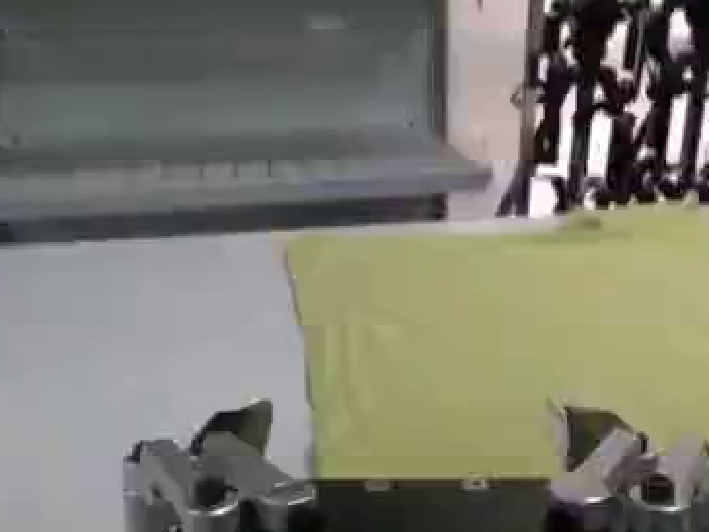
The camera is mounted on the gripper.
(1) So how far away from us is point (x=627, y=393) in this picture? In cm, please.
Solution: Close to 37.7 centimeters.
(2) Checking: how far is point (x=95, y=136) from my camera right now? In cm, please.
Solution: Estimated at 134.4 centimeters.
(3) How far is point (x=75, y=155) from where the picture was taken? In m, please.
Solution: Around 1.237 meters.
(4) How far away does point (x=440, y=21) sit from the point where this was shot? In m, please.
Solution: Roughly 1.378 meters.
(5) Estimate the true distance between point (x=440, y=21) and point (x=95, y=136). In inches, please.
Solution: Straight line: 28.8 inches.
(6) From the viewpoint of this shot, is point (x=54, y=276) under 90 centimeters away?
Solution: Yes
